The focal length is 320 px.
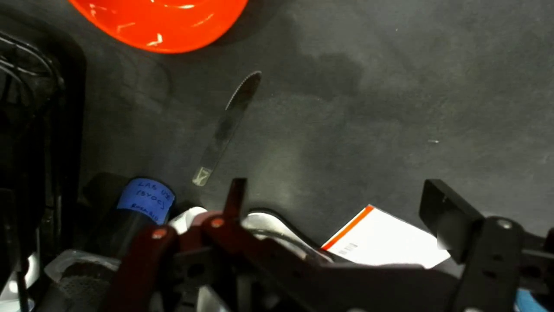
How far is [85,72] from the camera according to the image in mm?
293

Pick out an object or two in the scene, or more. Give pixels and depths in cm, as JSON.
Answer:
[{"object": "shiny red bowl", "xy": [160, 26], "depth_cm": 22.7}]

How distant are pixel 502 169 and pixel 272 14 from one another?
269 millimetres

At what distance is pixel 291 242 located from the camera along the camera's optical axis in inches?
15.47

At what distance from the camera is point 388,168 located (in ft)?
1.08

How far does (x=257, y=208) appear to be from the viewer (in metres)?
0.39

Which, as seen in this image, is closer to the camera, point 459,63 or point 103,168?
point 459,63

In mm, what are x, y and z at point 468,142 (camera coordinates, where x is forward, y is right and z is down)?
(301, 181, -13)

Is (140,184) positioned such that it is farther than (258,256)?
Yes

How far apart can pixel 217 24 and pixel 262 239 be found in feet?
0.56

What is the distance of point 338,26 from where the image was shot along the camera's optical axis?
24.8 centimetres

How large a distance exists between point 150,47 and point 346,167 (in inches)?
8.48

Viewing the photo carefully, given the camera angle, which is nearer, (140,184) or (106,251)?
(106,251)

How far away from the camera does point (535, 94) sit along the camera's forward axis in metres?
0.27

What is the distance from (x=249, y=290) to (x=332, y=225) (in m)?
0.31

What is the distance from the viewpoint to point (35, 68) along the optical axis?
246 mm

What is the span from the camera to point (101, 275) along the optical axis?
0.895 ft

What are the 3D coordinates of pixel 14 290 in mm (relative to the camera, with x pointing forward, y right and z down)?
(362, -300, 153)
